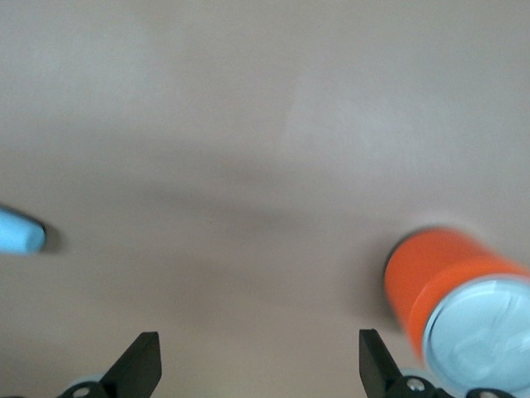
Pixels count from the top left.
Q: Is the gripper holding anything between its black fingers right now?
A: No, nothing is between them.
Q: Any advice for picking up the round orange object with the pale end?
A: Grip its curved sides gently so it doesn't roll.
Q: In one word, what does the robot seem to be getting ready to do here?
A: Grasping
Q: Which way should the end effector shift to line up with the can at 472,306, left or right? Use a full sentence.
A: Relative to my fingers, the can at 472,306 is on my right.
